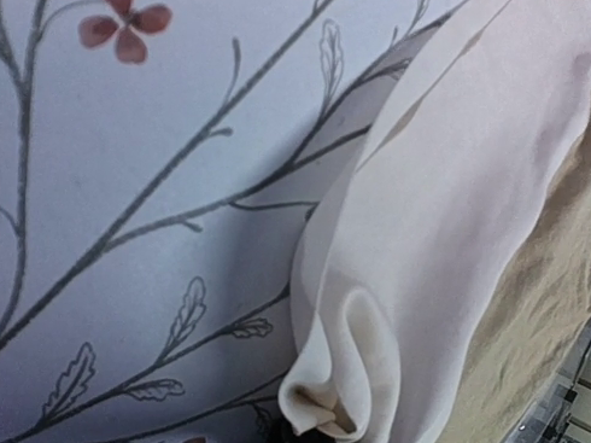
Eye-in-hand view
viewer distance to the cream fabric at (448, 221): 0.111m.
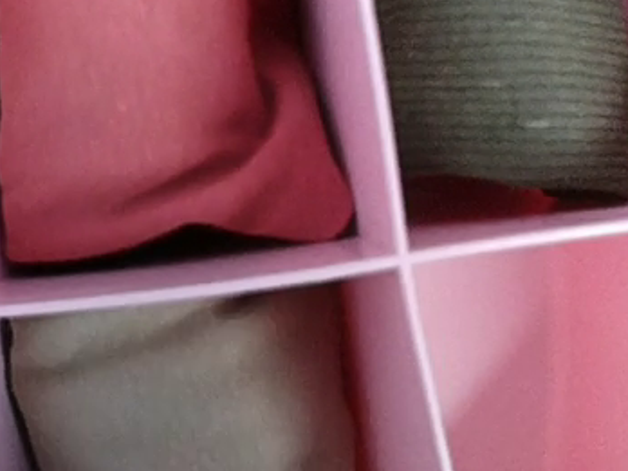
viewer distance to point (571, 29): 0.082m.
